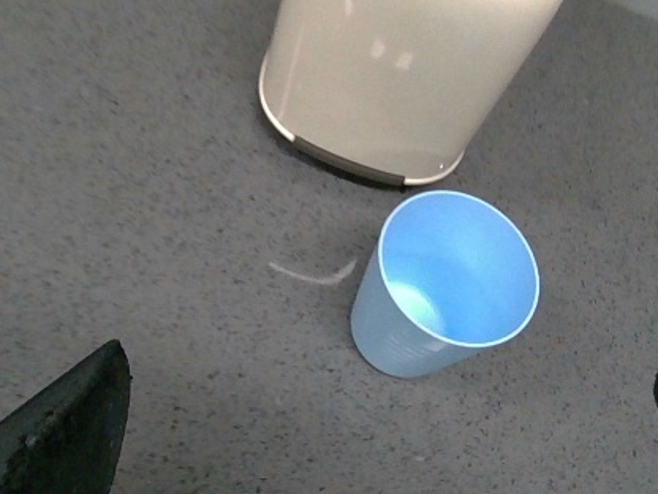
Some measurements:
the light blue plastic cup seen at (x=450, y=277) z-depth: 34.0 cm
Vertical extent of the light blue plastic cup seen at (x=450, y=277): 8.1 cm
